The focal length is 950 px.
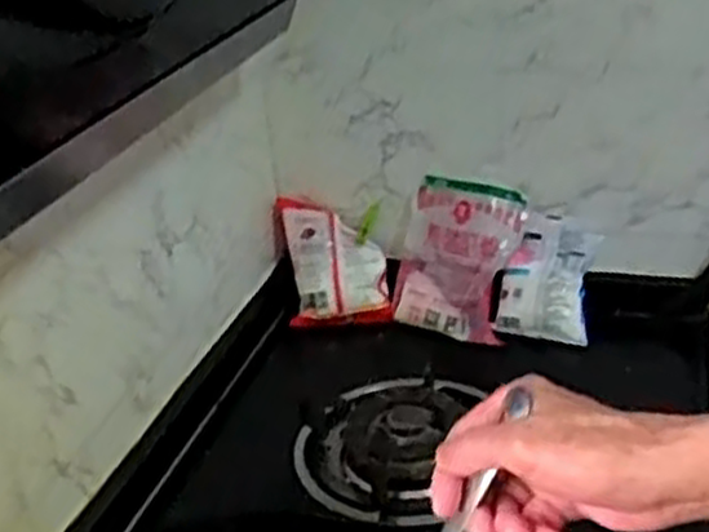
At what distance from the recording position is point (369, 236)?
1379mm

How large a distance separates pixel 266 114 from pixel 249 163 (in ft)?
0.251

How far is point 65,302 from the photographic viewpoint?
873 mm

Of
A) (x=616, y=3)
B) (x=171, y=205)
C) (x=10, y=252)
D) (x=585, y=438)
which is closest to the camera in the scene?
(x=585, y=438)

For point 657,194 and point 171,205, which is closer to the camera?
point 171,205

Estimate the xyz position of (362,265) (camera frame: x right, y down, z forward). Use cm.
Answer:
(1.1, -0.1, 135.7)

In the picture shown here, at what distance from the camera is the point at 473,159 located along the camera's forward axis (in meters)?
1.326

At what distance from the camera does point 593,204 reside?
129.1 cm

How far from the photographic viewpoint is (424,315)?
1303 mm

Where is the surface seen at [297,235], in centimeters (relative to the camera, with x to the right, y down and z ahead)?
(-8.3, -4.4, 138.1)

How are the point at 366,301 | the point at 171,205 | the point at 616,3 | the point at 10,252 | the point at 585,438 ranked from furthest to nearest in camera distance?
the point at 366,301 → the point at 616,3 → the point at 171,205 → the point at 10,252 → the point at 585,438

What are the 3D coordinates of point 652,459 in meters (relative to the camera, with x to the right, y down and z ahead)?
(0.134, 0.087, 0.430)

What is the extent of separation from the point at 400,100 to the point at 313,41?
0.144m

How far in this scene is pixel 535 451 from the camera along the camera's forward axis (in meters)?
0.450

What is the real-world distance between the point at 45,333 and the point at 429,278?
631 mm

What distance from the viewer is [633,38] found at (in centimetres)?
120.5

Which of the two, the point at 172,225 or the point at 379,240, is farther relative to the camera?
the point at 379,240

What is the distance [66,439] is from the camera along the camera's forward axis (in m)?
0.888

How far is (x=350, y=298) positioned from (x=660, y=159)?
45.2 cm

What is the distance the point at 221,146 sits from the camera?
120.4 centimetres

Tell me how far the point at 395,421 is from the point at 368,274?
36.2 centimetres

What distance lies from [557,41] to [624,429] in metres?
0.894

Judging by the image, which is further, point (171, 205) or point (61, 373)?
point (171, 205)
